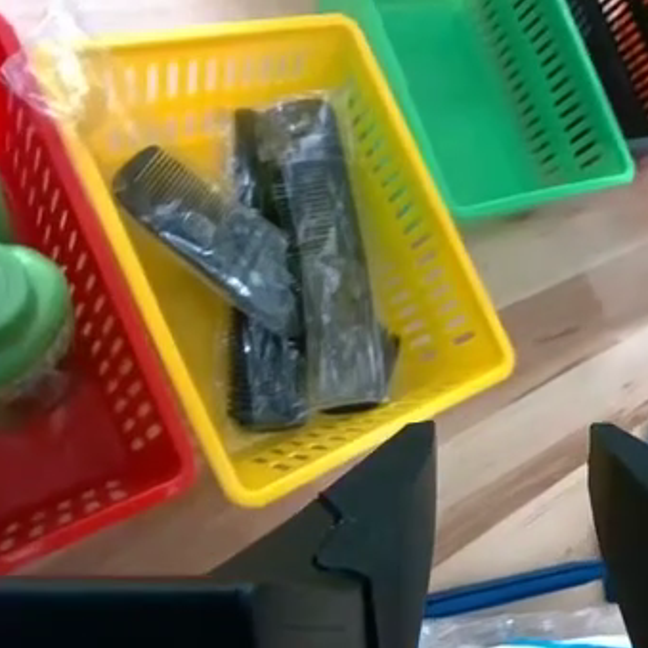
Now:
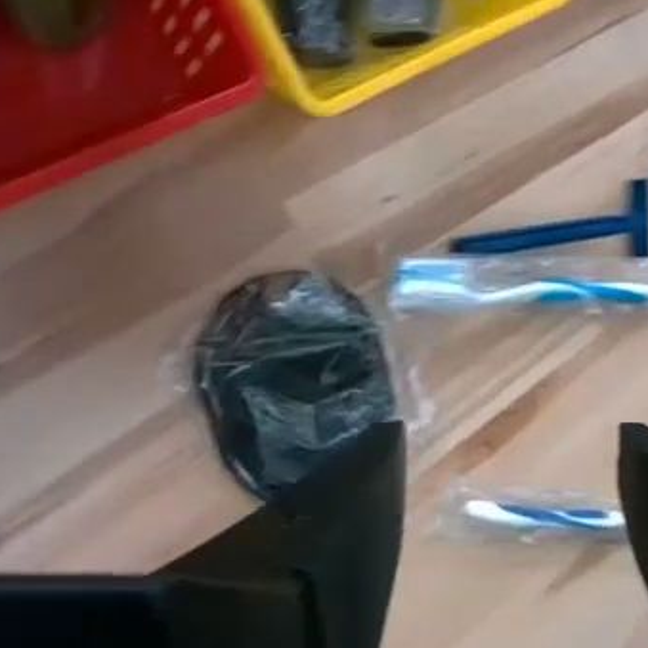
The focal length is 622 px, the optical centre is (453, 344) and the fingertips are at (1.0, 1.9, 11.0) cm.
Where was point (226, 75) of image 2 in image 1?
[161, 467]
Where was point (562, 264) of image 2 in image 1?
[527, 622]
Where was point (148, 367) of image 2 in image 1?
out of view
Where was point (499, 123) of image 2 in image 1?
[456, 473]
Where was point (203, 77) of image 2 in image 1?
[143, 459]
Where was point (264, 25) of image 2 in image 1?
[202, 418]
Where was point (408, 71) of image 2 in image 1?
[346, 452]
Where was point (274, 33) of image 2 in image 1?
[213, 423]
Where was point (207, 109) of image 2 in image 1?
[140, 503]
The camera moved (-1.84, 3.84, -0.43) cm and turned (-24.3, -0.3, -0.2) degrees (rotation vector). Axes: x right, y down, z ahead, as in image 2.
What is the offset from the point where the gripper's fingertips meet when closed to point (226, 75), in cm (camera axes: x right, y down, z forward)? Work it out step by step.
Match in image 1: (161, 467)
Lens distortion: small
Corrected for the turn = (161, 467) rotated by (24.3, 0.3, 0.2) degrees = (163, 198)
Disparity in y = 198 - 75 = 123 px
Pixels from centre = 198 - 344 = -146 px
Depth = (focal length · move down - pixels from centre · move ahead) / disparity = (622 · 3.84 - (-146) · (-0.43)) / 123 = (2388.48 - 62.78) / 123 = 2325.7 / 123 = 18.9 cm
Right of the camera = (x - centre x) · depth / focal length = (226 - 453) · 18.9 / 622 = -6.9 cm
Down from the camera = (y - centre y) · depth / focal length = (75 - 344) · 18.9 / 622 = -8.2 cm
Offset = (right, down, depth) - fingertips = (-6.9, -8.2, 18.9) - (1.0, 1.9, 11.0) = (-7.9, -10.1, 7.9) cm
Is that point where the fingertips would close? no
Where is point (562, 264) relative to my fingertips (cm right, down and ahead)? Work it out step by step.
Match in image 1: (527, 622)
Lens distortion: small
Corrected for the turn = (527, 622) rotated by (24.3, 0.3, 0.2) degrees = (523, 342)
Disparity in y = 342 - 264 = 78 px
Pixels from centre = 342 - 344 = -2 px
Depth = (focal length · move down - pixels from centre · move ahead) / disparity = (622 · 3.84 - (-2) · (-0.43)) / 78 = (2388.48 - 0.86) / 78 = 2387.62 / 78 = 30.6 cm
Right of the camera = (x - centre x) · depth / focal length = (562 - 453) · 30.6 / 622 = 5.4 cm
Down from the camera = (y - centre y) · depth / focal length = (264 - 344) · 30.6 / 622 = -3.9 cm
Offset = (right, down, depth) - fingertips = (5.4, -3.9, 30.6) - (1.0, 1.9, 11.0) = (4.4, -5.8, 19.6) cm
Is that point where the fingertips would close? no
